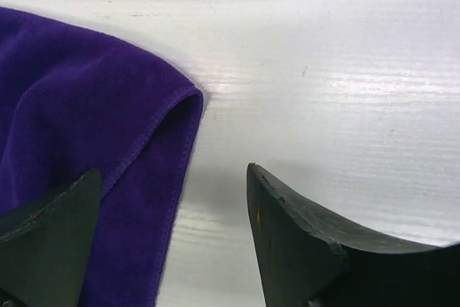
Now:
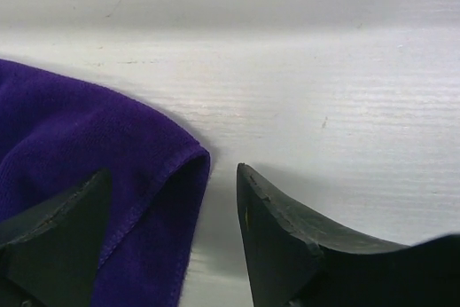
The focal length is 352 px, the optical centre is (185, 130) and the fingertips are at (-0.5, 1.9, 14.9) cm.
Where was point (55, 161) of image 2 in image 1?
[68, 99]
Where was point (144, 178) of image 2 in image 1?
[145, 114]
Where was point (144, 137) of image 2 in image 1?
[147, 78]
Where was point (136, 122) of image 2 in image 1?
[139, 65]
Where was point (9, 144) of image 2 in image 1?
[25, 85]
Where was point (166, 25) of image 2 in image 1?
out of view
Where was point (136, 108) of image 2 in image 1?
[139, 54]
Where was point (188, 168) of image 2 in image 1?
[183, 105]
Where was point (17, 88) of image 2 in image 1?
[31, 35]
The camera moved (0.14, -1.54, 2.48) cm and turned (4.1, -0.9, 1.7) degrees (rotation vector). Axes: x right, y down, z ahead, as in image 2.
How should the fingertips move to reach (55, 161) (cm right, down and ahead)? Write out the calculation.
Match in image 1: (68, 99)
Lens distortion: small
Corrected for the turn = (68, 99) rotated by (-4.1, 0.9, -1.7) degrees = (74, 128)
Parallax in y = 128 - 161 = -33 px
Pixels from centre = 128 - 130 = -2 px
Depth = (focal length * move down - pixels from centre * move ahead) / parallax = (352 * (-1.54) - (-2) * 2.48) / (-33) = (-542.08 - (-4.96)) / (-33) = -537.12 / (-33) = 16.3 cm
Right of the camera = (x - centre x) * depth / focal length = (55 - 185) * 16.3 / 352 = -6.0 cm
Down from the camera = (y - centre y) * depth / focal length = (161 - 130) * 16.3 / 352 = 1.4 cm
From the fingertips = (right, down, depth) - fingertips = (-6.0, 1.4, 16.3) - (-0.5, 1.9, 14.9) = (-5.5, -0.5, 1.4) cm
Between the fingers? no
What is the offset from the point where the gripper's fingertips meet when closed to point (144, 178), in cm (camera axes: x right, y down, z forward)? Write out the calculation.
Match in image 1: (145, 114)
Lens distortion: small
Corrected for the turn = (145, 114) rotated by (-4.1, 0.9, -1.7) degrees = (151, 140)
Parallax in y = 140 - 178 = -38 px
Pixels from centre = 140 - 130 = 10 px
Depth = (focal length * move down - pixels from centre * move ahead) / parallax = (352 * (-1.54) - 10 * 2.48) / (-38) = (-542.08 - 24.8) / (-38) = -566.88 / (-38) = 14.9 cm
Right of the camera = (x - centre x) * depth / focal length = (144 - 185) * 14.9 / 352 = -1.7 cm
Down from the camera = (y - centre y) * depth / focal length = (178 - 130) * 14.9 / 352 = 2.0 cm
From the fingertips = (right, down, depth) - fingertips = (-1.7, 2.0, 14.9) - (-0.5, 1.9, 14.9) = (-1.2, 0.1, 0.0) cm
Between the fingers? yes
